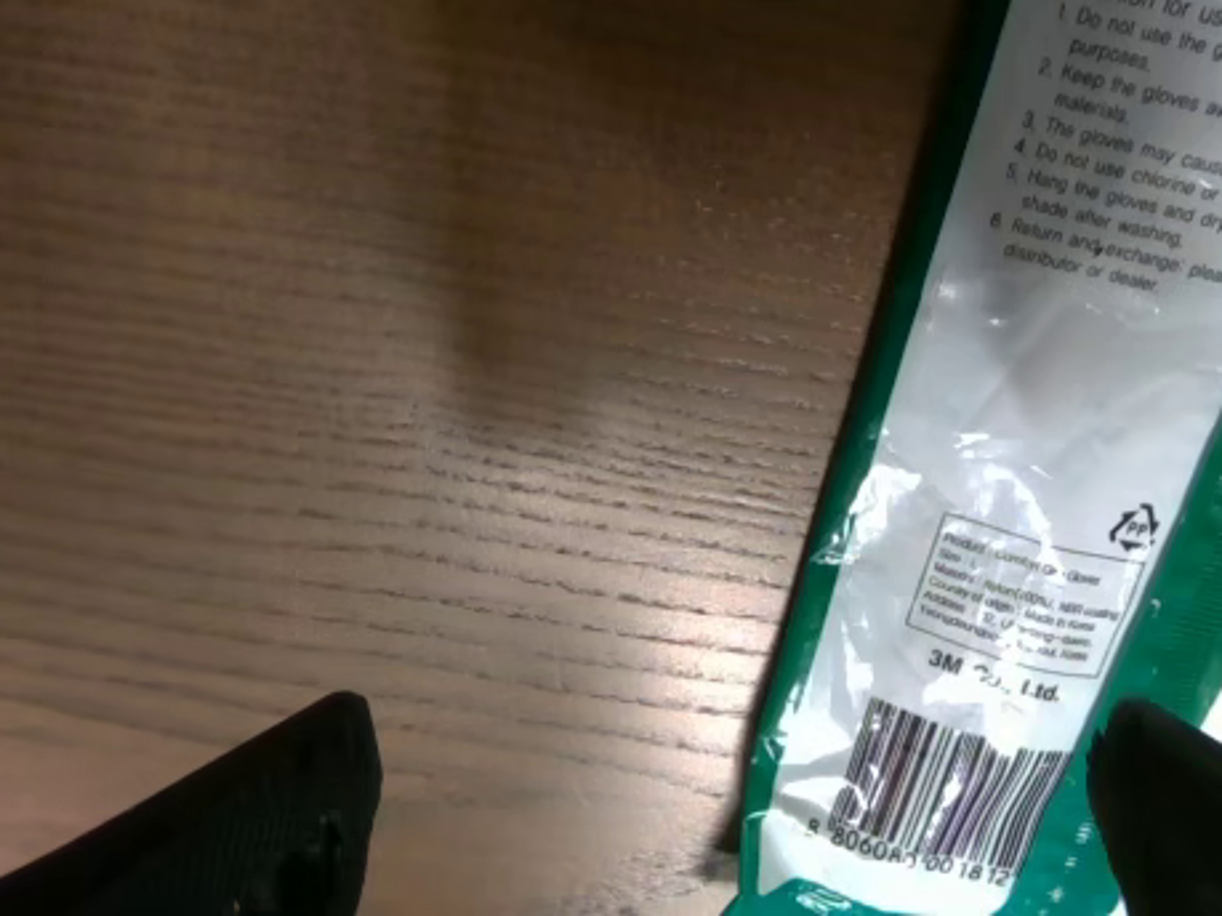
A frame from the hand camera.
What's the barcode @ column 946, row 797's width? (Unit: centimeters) 3.5 centimeters
